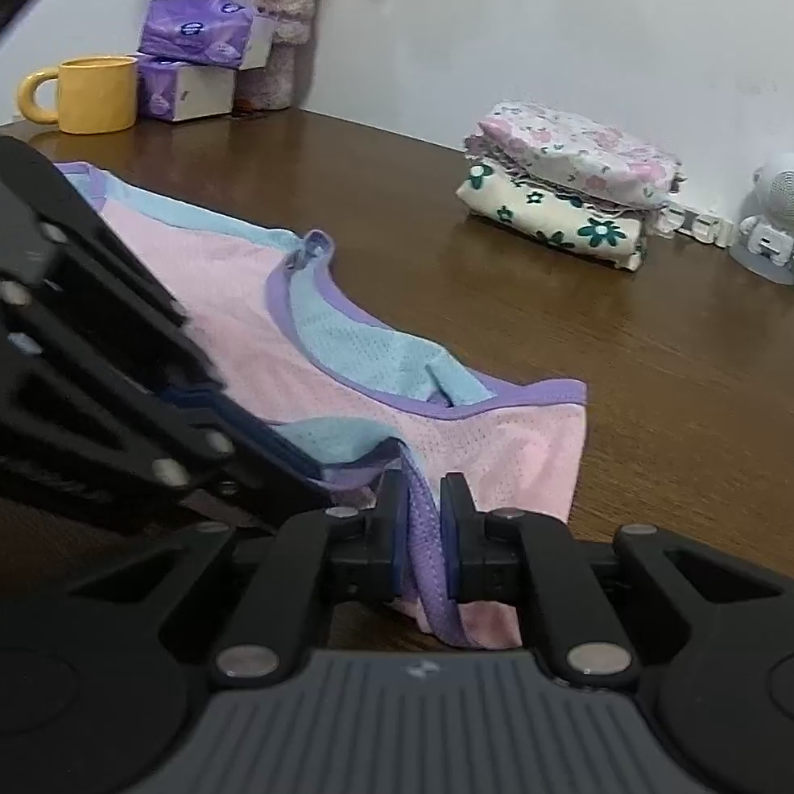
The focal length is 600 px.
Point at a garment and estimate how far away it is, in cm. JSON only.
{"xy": [562, 221], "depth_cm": 45.3}
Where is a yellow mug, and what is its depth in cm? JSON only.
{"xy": [97, 87], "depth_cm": 52.6}
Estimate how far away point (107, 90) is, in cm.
53.5
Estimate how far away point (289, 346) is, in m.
0.27
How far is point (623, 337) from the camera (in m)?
0.36
